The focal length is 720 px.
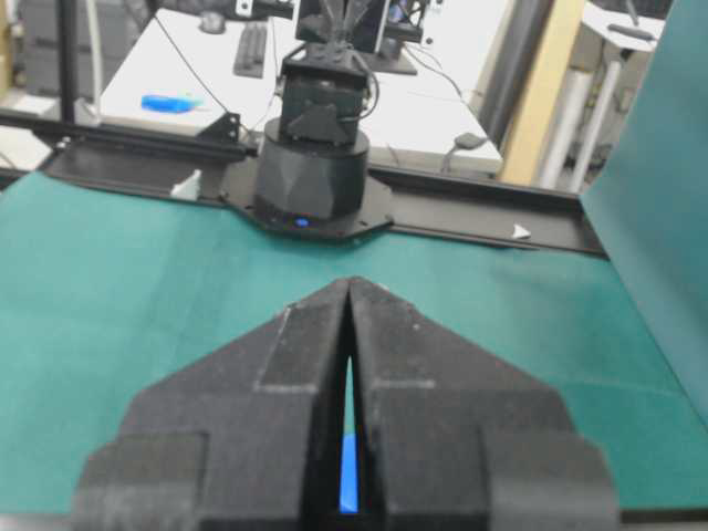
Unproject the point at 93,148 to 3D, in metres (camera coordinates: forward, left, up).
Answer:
(0.918, 0.327, 0.162)

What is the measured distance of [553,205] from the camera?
98.0 centimetres

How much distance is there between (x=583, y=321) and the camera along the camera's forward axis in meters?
0.731

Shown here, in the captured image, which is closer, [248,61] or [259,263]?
[259,263]

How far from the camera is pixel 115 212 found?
775 millimetres

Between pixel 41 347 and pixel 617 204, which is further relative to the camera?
pixel 617 204

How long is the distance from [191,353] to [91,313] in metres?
0.101

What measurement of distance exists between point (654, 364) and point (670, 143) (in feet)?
0.691

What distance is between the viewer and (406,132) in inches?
48.05

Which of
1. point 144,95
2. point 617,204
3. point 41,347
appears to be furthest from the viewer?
point 144,95

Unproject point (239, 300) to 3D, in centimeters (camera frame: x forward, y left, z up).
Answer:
(66.3, 10.1, -2.3)

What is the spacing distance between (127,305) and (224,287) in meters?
0.091

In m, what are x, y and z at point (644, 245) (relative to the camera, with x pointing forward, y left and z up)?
(0.738, -0.303, 0.032)

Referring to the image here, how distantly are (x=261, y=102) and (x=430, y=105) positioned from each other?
35.2 cm

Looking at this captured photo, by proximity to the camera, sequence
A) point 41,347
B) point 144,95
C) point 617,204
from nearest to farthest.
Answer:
1. point 41,347
2. point 617,204
3. point 144,95

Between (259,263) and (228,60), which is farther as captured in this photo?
(228,60)

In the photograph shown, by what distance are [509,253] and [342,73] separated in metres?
0.295

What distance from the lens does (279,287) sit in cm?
69.6

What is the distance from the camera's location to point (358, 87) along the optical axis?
0.708 metres

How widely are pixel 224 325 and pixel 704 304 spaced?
16.46 inches

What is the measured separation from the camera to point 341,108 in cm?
71.7

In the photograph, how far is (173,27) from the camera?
5.112 ft

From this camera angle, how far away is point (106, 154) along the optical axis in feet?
2.989
